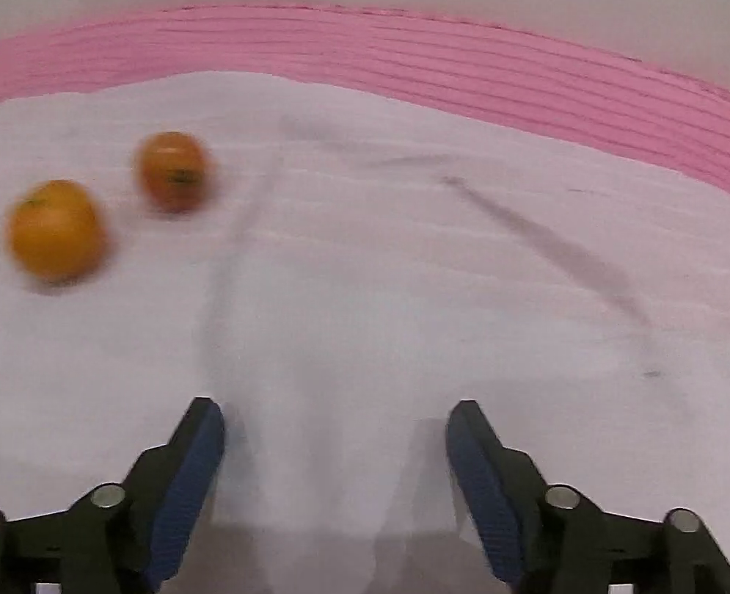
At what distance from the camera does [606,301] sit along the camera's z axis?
149 mm

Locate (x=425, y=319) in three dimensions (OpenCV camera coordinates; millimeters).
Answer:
(19, 7, 142)

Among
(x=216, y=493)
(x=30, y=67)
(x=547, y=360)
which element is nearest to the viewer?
(x=216, y=493)

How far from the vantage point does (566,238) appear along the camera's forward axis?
0.521ft

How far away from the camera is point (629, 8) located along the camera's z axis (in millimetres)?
269

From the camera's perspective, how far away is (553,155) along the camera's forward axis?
20.9 centimetres

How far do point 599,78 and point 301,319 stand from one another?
283 millimetres

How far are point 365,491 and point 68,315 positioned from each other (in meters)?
0.117

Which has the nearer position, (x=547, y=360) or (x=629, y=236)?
(x=547, y=360)

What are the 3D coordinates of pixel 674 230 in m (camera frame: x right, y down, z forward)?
(0.155, -0.032, 0.185)

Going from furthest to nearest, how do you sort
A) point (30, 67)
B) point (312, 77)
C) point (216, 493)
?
point (30, 67)
point (312, 77)
point (216, 493)

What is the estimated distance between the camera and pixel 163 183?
151 mm

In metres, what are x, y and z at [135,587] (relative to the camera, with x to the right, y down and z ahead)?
(-0.038, 0.050, 0.059)

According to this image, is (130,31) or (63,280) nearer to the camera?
(63,280)

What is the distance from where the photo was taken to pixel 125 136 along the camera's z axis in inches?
7.73

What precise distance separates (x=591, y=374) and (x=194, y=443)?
0.120 metres

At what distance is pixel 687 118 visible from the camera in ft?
0.838

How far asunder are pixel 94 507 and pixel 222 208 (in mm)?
126

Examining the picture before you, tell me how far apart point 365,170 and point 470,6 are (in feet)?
0.755

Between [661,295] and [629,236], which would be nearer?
[661,295]

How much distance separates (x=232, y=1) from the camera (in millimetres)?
306

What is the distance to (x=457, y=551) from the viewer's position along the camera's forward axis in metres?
0.103

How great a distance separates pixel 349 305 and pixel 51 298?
0.111 m
